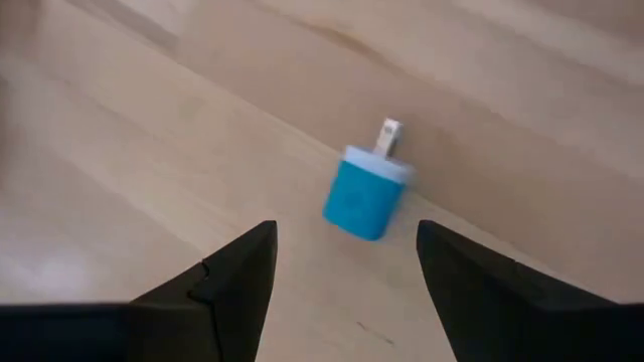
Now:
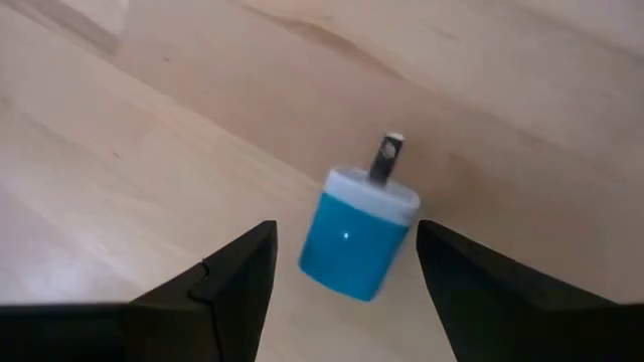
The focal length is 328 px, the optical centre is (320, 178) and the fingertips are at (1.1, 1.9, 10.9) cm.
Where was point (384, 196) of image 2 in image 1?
[387, 163]
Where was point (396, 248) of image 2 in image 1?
[397, 201]
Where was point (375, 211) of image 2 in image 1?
[380, 172]
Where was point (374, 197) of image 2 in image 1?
[379, 163]
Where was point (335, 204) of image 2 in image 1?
[350, 169]
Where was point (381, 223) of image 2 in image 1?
[384, 182]
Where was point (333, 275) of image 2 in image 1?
[349, 221]
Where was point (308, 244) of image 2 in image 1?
[330, 200]
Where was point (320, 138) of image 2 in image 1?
[340, 121]
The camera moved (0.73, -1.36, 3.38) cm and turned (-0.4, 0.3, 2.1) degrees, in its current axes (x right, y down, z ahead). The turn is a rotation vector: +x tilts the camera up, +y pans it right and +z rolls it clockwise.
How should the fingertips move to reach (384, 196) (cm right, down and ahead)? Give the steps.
Same point in image 1: (387, 163)
Lens distortion: small
Corrected for the turn = (387, 163) rotated by (0.4, -0.3, -2.1) degrees = (385, 158)
Disparity in y = 158 - 196 = -38 px
Pixels from centre = 158 - 178 = -20 px
Depth = (focal length * move down - pixels from centre * move ahead) / disparity = (328 * (-1.36) - (-20) * 3.38) / (-38) = (-446.08 - (-67.6)) / (-38) = -378.48 / (-38) = 10.0 cm
Right of the camera = (x - centre x) * depth / focal length = (384 - 320) * 10.0 / 328 = 2.0 cm
Down from the camera = (y - centre y) * depth / focal length = (196 - 178) * 10.0 / 328 = 0.5 cm
Offset = (right, down, depth) - fingertips = (2.0, 0.5, 10.0) - (1.1, 1.9, 10.9) = (0.9, -1.4, -0.9) cm
If I closed now, would that point be between the fingertips? maybe
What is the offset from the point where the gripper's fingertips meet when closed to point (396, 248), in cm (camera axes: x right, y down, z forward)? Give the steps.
Same point in image 1: (397, 201)
Lens distortion: small
Corrected for the turn = (397, 201) rotated by (0.4, -0.3, -2.1) degrees = (396, 196)
Disparity in y = 196 - 248 = -52 px
Pixels from centre = 196 - 178 = 18 px
Depth = (focal length * move down - pixels from centre * move ahead) / disparity = (328 * (-1.36) - 18 * 3.38) / (-52) = (-446.08 - 60.84) / (-52) = -506.92 / (-52) = 9.7 cm
Right of the camera = (x - centre x) * depth / focal length = (396 - 320) * 9.7 / 328 = 2.2 cm
Down from the camera = (y - centre y) * depth / focal length = (248 - 178) * 9.7 / 328 = 2.1 cm
Offset = (right, down, depth) - fingertips = (2.2, 2.1, 9.7) - (1.1, 1.9, 10.9) = (1.1, 0.2, -1.2) cm
If I closed now, would that point be between the fingertips? yes
